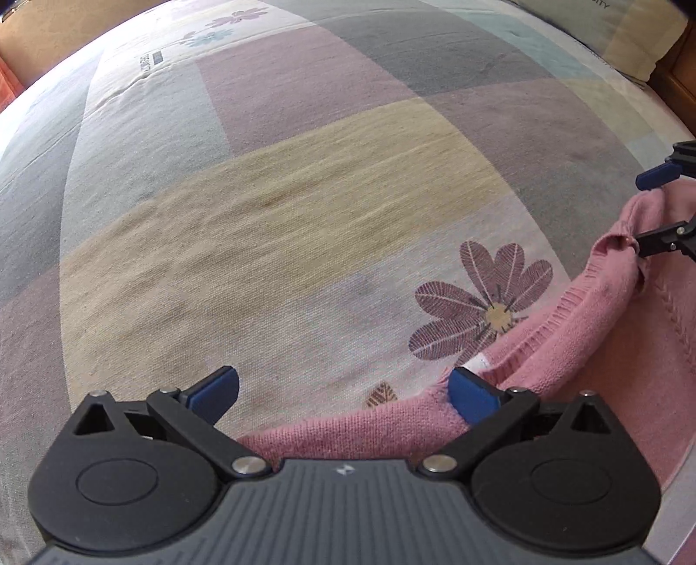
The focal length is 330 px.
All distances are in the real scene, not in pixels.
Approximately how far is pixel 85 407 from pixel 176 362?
0.093 m

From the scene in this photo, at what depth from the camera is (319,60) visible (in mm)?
281

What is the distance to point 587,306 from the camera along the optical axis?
0.144 meters

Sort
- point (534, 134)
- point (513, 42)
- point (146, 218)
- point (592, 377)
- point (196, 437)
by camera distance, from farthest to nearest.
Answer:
1. point (513, 42)
2. point (534, 134)
3. point (146, 218)
4. point (592, 377)
5. point (196, 437)

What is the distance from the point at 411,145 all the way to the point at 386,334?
0.477 ft

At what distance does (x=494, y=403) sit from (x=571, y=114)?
351 millimetres

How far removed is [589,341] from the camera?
13.6 centimetres

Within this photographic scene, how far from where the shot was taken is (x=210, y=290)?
180 millimetres

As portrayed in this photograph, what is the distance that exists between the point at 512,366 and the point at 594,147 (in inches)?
10.67

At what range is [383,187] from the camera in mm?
207

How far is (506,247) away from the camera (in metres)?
0.186

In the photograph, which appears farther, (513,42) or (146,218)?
(513,42)

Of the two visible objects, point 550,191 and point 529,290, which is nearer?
point 529,290

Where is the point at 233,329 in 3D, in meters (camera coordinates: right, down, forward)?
(-0.061, 0.019, 0.171)

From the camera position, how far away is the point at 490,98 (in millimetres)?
254

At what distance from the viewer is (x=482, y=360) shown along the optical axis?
15.7 cm

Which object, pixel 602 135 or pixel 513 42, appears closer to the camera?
pixel 602 135

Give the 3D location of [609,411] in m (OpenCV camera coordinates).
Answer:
(0.078, 0.035, 0.067)

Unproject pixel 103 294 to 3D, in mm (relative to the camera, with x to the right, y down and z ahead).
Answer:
(-165, 0, 178)

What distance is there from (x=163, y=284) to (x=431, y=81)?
0.964ft

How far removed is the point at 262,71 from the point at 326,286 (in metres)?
0.260

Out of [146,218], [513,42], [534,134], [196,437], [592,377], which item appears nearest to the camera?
[196,437]

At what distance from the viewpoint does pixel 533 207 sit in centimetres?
19.9
